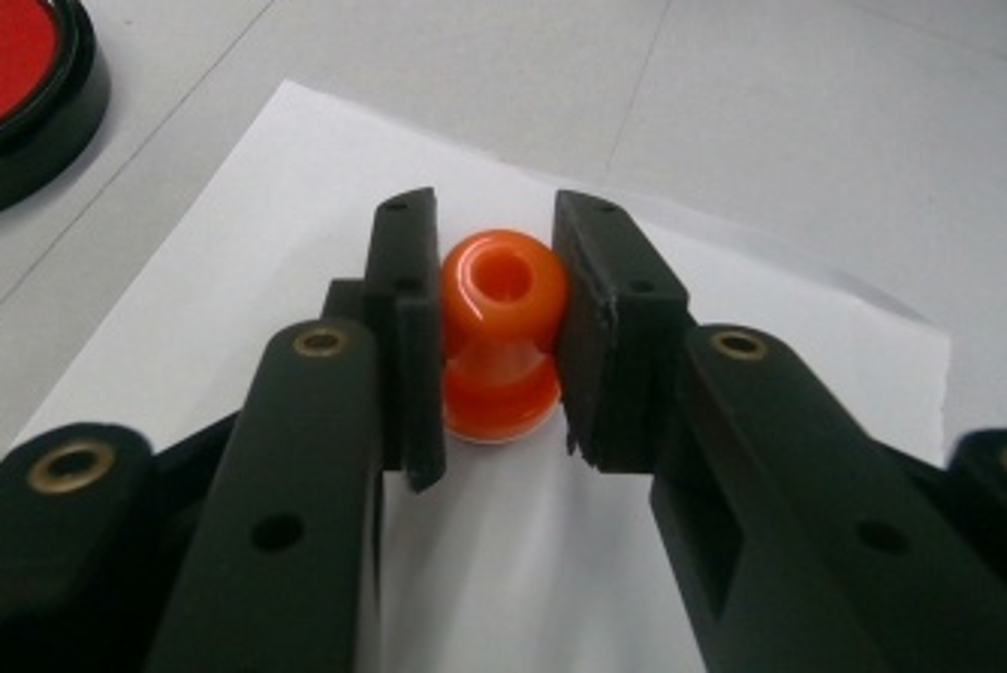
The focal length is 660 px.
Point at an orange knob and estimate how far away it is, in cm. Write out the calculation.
Pixel: (505, 291)
Opposite edges: (503, 230), (503, 439)
Size in pixels = 439 - 230 = 209 px
Physical size: about 3.4 cm
Depth = focal length * physical size / size in pixels = 660 * 3.4 / 209 = 10.7 cm
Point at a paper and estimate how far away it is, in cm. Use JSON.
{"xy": [526, 574], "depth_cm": 10.3}
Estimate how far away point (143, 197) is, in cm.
13.0
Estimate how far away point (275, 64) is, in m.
0.152
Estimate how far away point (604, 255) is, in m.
0.088
